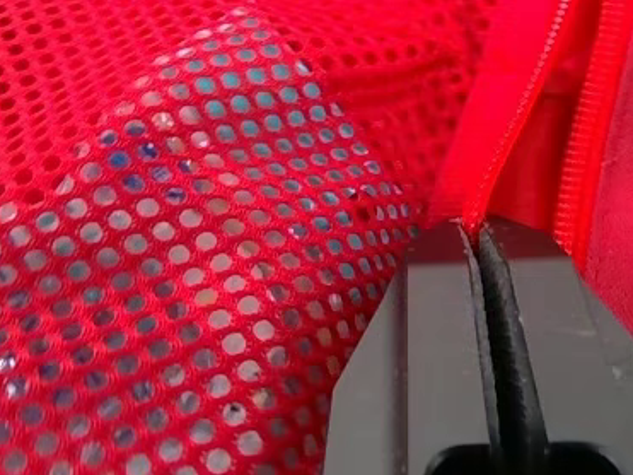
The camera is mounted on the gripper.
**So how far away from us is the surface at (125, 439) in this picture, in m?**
0.088m

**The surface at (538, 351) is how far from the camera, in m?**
0.063m

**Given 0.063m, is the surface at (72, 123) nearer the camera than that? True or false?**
false

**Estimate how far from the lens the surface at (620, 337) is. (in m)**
0.064m

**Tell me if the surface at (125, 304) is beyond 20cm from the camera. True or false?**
false

